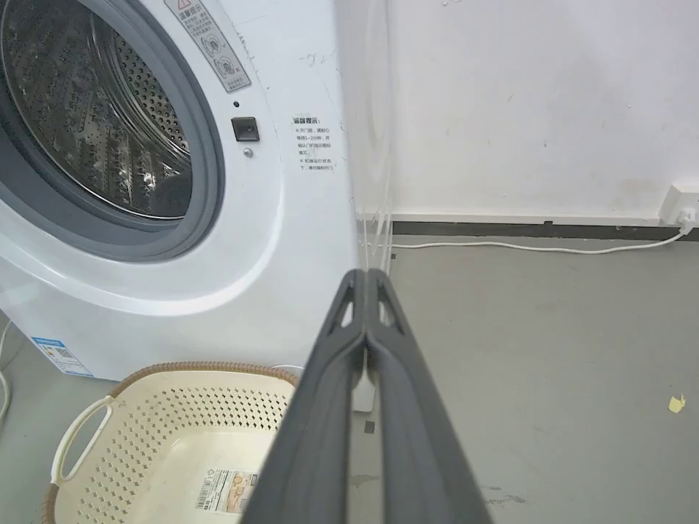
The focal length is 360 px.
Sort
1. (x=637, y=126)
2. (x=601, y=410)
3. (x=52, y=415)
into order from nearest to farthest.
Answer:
(x=601, y=410), (x=52, y=415), (x=637, y=126)

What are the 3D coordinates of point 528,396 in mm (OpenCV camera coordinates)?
(307, 230, 601)

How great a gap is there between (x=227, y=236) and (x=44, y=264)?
0.313 meters

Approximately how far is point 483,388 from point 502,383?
0.119 ft

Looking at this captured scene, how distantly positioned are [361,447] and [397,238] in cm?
55.4

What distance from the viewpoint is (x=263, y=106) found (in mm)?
309

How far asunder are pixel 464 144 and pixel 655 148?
1.352ft

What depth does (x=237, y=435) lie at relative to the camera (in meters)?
0.581

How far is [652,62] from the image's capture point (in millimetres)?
647

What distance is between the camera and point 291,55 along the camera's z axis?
0.863ft

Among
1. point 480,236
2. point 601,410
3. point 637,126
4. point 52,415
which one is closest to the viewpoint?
point 601,410

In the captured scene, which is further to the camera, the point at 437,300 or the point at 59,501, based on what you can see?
the point at 437,300

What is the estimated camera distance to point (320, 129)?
0.294 meters

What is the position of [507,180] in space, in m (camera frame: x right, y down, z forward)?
(0.375, -0.196, 0.829)

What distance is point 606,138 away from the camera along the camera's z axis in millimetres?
743

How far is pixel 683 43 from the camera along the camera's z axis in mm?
619

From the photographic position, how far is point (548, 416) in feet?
1.870

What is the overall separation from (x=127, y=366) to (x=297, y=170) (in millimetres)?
518

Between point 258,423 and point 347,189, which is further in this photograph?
point 258,423

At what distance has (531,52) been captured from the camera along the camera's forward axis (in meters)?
0.671

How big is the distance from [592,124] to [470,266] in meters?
0.398

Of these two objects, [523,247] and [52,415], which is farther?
[523,247]

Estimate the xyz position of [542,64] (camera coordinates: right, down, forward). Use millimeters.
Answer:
(381, -392, 680)
